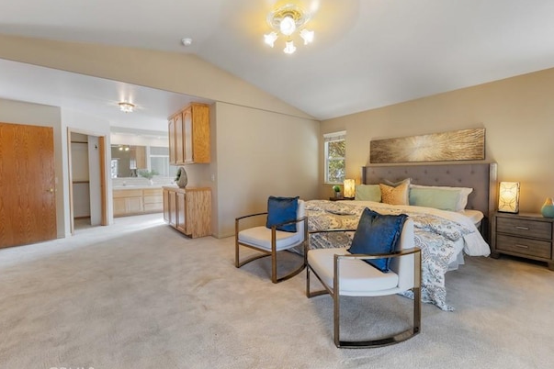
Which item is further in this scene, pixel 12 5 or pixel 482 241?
pixel 482 241

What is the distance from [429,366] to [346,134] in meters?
4.68

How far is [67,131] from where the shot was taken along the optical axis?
472 centimetres

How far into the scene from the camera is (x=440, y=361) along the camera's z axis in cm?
166

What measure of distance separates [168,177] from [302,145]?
5100mm

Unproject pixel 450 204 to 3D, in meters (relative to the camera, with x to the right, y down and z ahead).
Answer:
(2.44, 0.28, 3.53)

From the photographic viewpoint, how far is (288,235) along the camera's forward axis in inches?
119

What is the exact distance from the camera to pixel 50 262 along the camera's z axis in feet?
11.0

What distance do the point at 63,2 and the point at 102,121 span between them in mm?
3778

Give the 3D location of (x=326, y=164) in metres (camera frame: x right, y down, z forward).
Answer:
(1.24, -0.50, 6.24)

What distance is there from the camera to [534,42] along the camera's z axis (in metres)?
2.91

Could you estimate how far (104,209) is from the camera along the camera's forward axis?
5801 millimetres

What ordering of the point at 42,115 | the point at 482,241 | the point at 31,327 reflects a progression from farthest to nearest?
the point at 42,115 > the point at 482,241 > the point at 31,327

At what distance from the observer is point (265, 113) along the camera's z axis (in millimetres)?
5185

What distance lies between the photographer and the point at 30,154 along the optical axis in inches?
165

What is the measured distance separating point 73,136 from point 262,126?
5.06m

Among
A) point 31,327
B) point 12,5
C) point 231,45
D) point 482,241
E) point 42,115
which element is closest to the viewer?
point 31,327

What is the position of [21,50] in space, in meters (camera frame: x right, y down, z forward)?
(-2.99, -1.56, 2.79)

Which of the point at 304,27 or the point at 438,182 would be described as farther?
the point at 438,182

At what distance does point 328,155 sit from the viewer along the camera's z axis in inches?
246

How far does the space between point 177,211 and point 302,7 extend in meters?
4.10

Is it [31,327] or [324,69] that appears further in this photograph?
[324,69]

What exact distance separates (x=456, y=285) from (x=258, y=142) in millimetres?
3859
